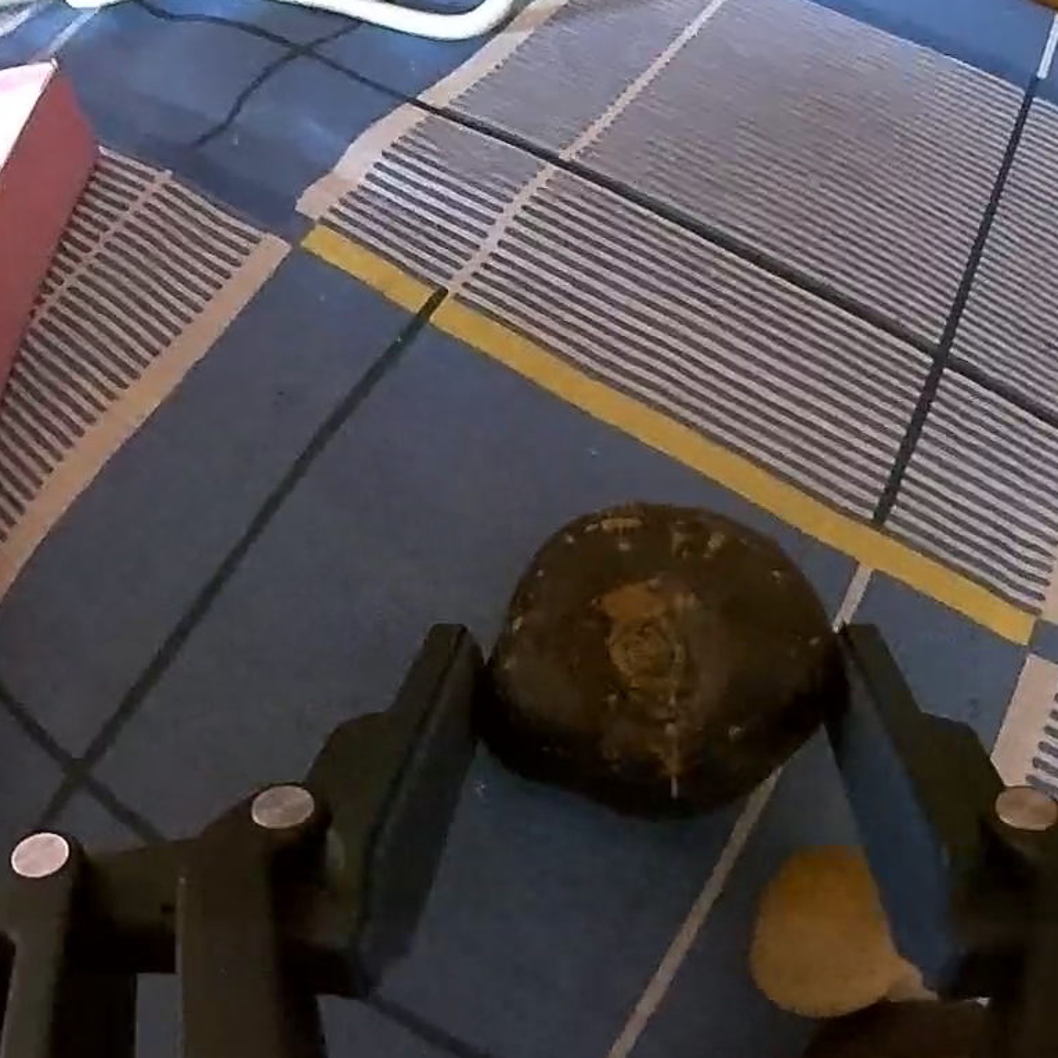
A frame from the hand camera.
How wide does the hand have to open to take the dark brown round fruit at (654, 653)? 0.045 meters
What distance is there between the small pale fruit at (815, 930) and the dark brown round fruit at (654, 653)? 0.045 meters
